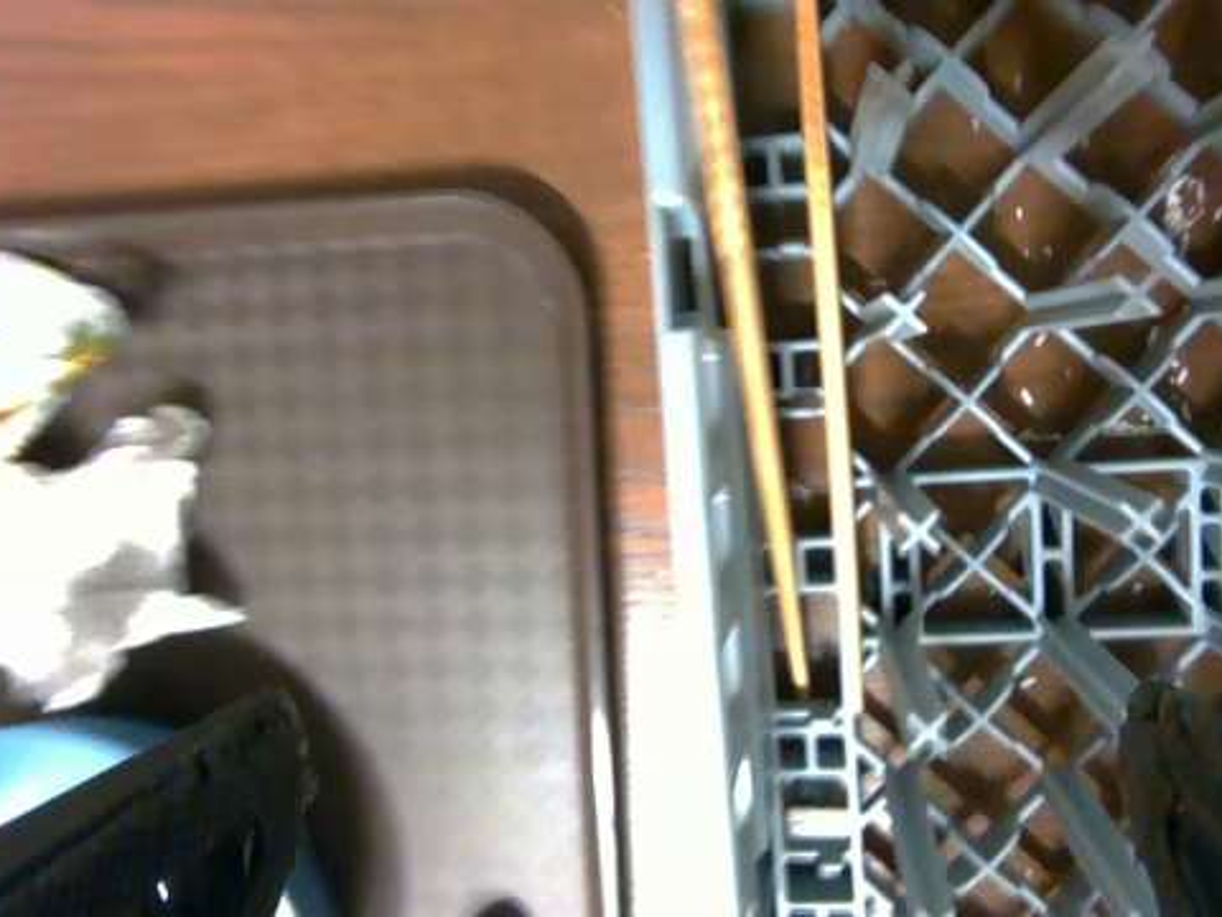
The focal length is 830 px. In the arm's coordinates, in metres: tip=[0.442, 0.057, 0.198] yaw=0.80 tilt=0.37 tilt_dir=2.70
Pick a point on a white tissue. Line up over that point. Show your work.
White tissue: at (44, 574)
Where the gripper would land: (764, 523)
Gap right in the image ≈ -0.272 m
Gap up in the image ≈ -0.029 m
Image right, in the arm's axes = (cos(yaw), sin(yaw)) = (cos(0.80), sin(0.80)) = (0.697, 0.717)
Image up, in the arm's axes = (-sin(yaw), cos(yaw)) = (-0.717, 0.697)
Move = gap right · image right + gap up · image up = -0.272 · (0.697, 0.717) + (-0.029) · (-0.717, 0.697) = (-0.169, -0.215) m
Target = tip + move = (0.442, 0.057) + (-0.169, -0.215) = (0.273, -0.158) m
Length of the move = √((-0.169)² + (-0.215)²) = 0.273 m
Lined up to begin with (within 0.02 m)? 0.273 ≥ 0.02, so no
